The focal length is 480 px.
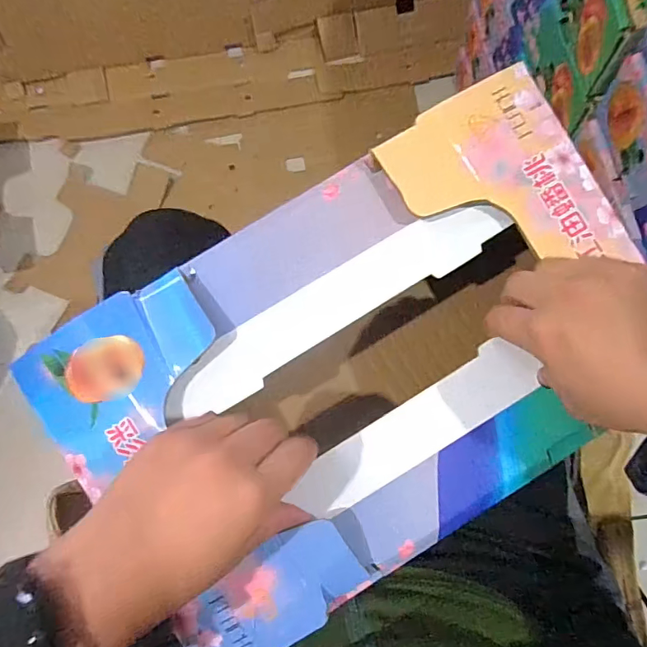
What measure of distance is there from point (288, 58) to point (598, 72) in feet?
2.40

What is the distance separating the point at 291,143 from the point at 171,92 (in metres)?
0.29

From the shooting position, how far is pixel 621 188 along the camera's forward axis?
58.6cm

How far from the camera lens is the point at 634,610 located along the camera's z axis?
414mm

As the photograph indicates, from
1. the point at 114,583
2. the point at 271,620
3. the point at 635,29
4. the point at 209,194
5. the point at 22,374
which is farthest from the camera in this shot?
the point at 209,194

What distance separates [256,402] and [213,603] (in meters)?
0.16

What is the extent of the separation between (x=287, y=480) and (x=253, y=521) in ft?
0.10

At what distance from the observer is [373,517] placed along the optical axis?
0.31 m

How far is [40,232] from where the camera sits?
1057 millimetres

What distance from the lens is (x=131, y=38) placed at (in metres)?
1.10

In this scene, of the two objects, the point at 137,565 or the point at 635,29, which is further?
the point at 635,29

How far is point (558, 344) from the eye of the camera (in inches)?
9.62

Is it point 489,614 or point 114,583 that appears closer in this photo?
point 114,583

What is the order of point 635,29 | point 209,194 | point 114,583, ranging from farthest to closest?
point 209,194 > point 635,29 > point 114,583

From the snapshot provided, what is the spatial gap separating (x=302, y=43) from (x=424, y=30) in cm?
27.5

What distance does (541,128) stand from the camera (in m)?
0.34

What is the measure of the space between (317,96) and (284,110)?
0.262 feet

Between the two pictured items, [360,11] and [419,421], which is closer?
[419,421]

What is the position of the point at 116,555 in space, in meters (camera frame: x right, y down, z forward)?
(-0.095, 0.108, 0.211)

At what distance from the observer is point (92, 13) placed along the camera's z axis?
41.65 inches

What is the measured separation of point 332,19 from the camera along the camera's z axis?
3.609 ft

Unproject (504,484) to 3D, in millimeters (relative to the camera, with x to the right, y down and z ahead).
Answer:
(123, 110, 309)

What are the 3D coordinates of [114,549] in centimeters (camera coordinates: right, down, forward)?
(-9.6, 10.5, 21.2)
